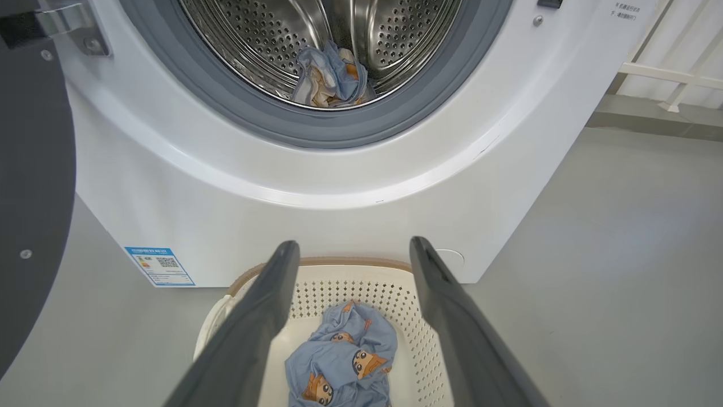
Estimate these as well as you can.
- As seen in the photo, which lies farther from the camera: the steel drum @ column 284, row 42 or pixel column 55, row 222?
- Of the steel drum @ column 284, row 42 and pixel column 55, row 222, the one farther from the camera is the steel drum @ column 284, row 42.
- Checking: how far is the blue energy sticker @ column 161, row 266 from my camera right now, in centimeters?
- The z-distance from the camera to the blue energy sticker @ column 161, row 266 is 41.4cm.
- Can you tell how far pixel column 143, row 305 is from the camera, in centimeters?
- In this image, the depth of pixel column 143, row 305 is roughly 45.4cm.
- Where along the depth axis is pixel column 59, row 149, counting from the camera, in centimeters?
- Along the camera's viewing axis, pixel column 59, row 149 is 20.7cm out.
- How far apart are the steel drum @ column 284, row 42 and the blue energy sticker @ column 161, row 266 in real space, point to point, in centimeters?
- Taking depth into account, the steel drum @ column 284, row 42 and the blue energy sticker @ column 161, row 266 are 42.8cm apart.
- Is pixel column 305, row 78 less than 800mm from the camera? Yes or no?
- Yes.
